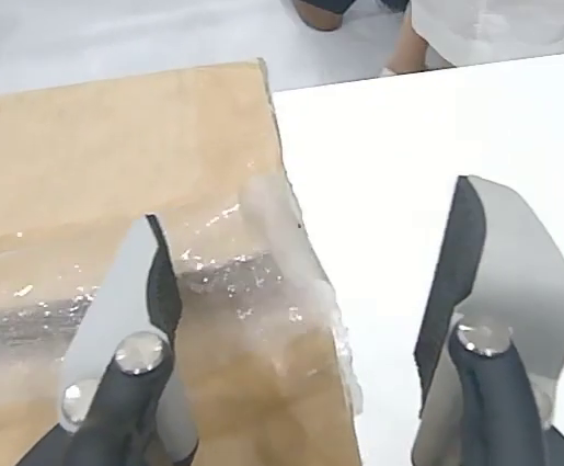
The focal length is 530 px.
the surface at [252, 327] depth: 0.15m
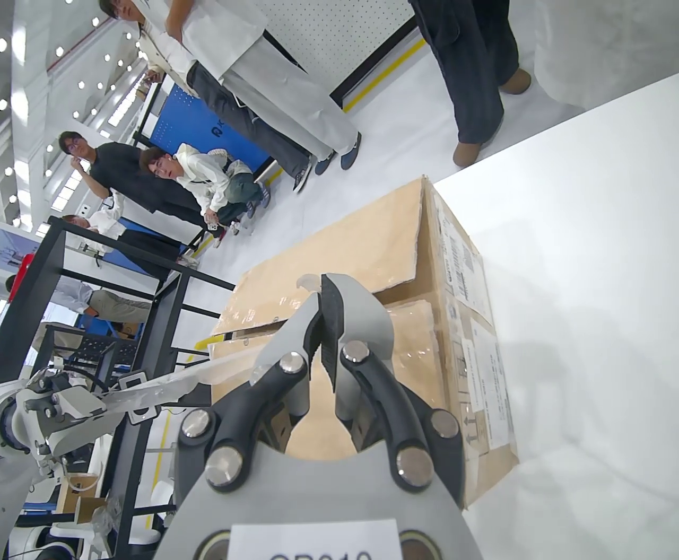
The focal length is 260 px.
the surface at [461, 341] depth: 0.18m
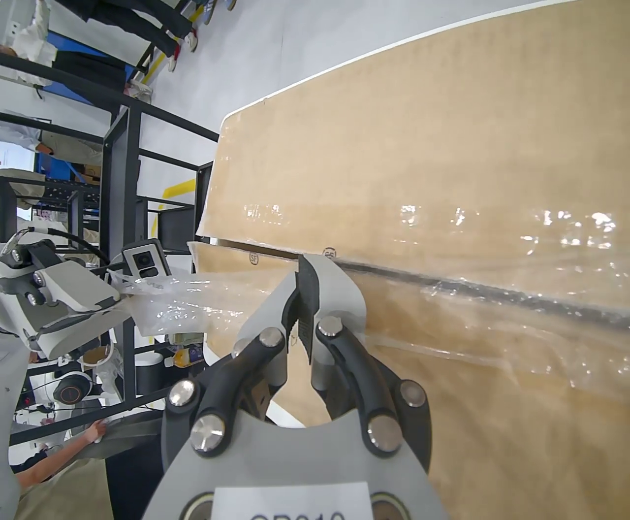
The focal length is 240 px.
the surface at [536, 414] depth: 0.09m
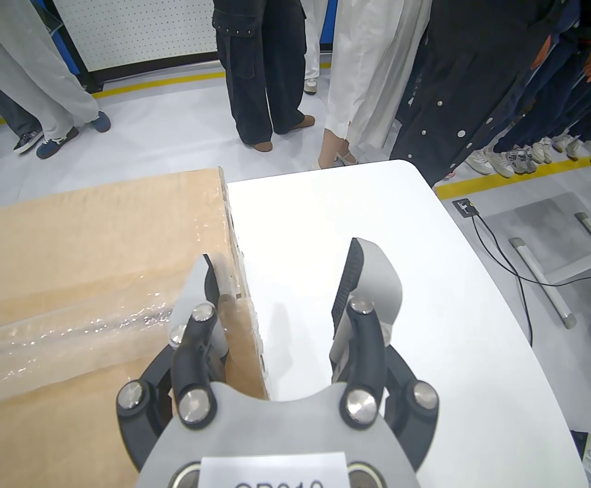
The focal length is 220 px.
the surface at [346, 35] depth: 0.62m
